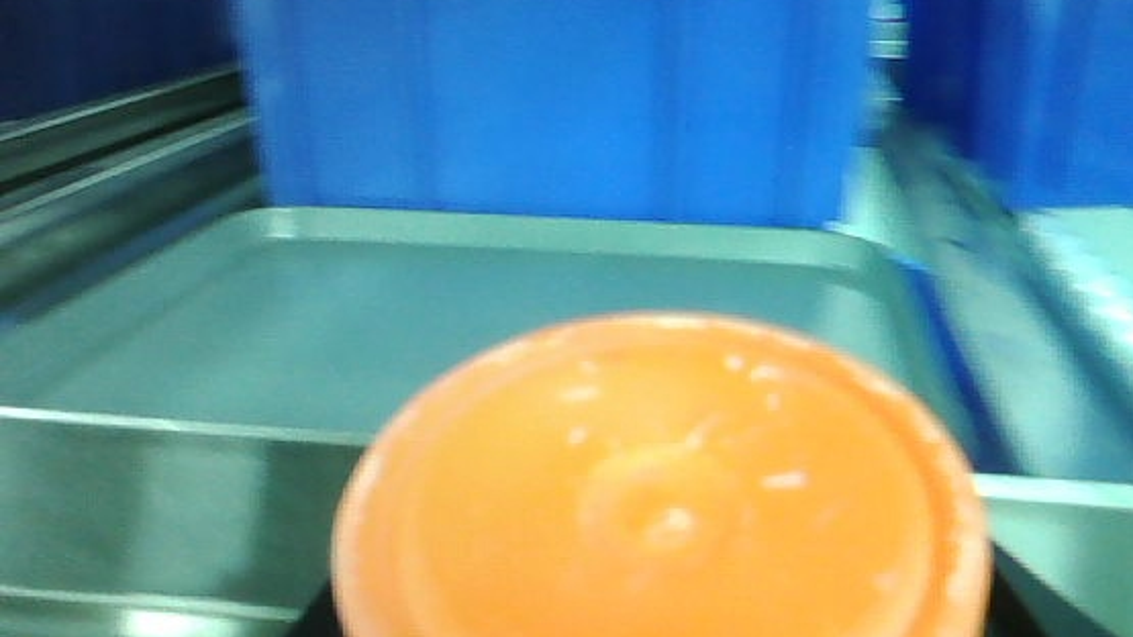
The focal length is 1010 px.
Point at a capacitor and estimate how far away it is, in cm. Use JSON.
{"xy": [664, 544], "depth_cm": 7.7}
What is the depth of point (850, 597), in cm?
7.4
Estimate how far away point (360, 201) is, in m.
0.55
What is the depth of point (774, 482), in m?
0.08
